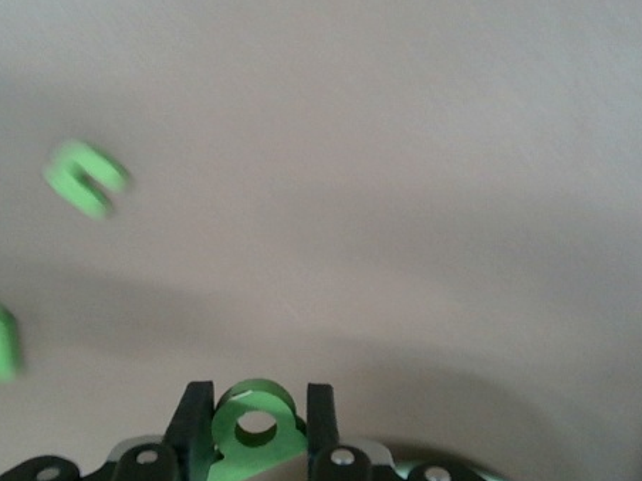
Is the spot at pixel (x=166, y=60) less than 20 inches away from where the picture was taken?
(1) Yes
(2) No
(1) Yes
How much distance separates the camera from the spot at pixel (x=46, y=136)?
(1) 16 inches
(2) 9 inches
(3) 5 inches
(2) 9 inches
Please report the distance between the lens and the spot at pixel (x=392, y=74).
(1) 13 inches
(2) 9 inches
(3) 4 inches
(4) 6 inches
(2) 9 inches
Is distance camera to the spot at pixel (x=570, y=437) smaller than 6 inches?
(1) No
(2) Yes
(1) No
How far are the spot at pixel (x=166, y=60) and the spot at pixel (x=398, y=338) from each other?
(1) 4 inches
(2) 6 inches
(3) 10 inches
(4) 2 inches
(2) 6 inches
Estimate the distance between the camera and the spot at pixel (x=398, y=338).
(1) 32 inches
(2) 10 inches
(3) 18 inches
(4) 58 inches
(2) 10 inches
Is it the spot at pixel (x=409, y=379) or the spot at pixel (x=591, y=6) that's closer to the camera?
(1) the spot at pixel (x=591, y=6)
(2) the spot at pixel (x=409, y=379)
(1) the spot at pixel (x=591, y=6)
I'm wondering how far the spot at pixel (x=46, y=136) is from the spot at pixel (x=409, y=379).
(1) 4 inches
(2) 8 inches
(3) 2 inches
(4) 1 inch
(2) 8 inches
